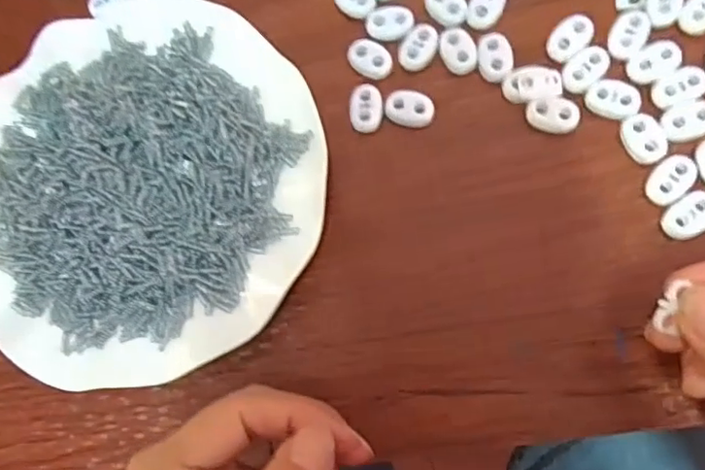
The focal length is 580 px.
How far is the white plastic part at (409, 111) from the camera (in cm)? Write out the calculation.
Edge pixels: (384, 109), (435, 109)
Real size ≈ 2.4 cm
Size in pixels = 435 - 384 = 51 px
Distance from the camera = focal length * real size / size in pixels = 580 * 2.4 / 51 = 27.3 cm
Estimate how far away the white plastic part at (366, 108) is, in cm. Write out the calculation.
Edge pixels: (366, 83), (366, 134)
Real size ≈ 2.5 cm
Size in pixels = 134 - 83 = 51 px
Distance from the camera = focal length * real size / size in pixels = 580 * 2.5 / 51 = 28.4 cm
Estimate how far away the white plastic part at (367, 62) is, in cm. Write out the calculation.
Edge pixels: (347, 59), (392, 59)
Real size ≈ 2.2 cm
Size in pixels = 392 - 347 = 45 px
Distance from the camera = focal length * real size / size in pixels = 580 * 2.2 / 45 = 28.4 cm
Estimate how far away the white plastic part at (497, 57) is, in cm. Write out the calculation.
Edge pixels: (495, 32), (495, 83)
Real size ≈ 2.4 cm
Size in pixels = 83 - 32 = 51 px
Distance from the camera = focal length * real size / size in pixels = 580 * 2.4 / 51 = 27.3 cm
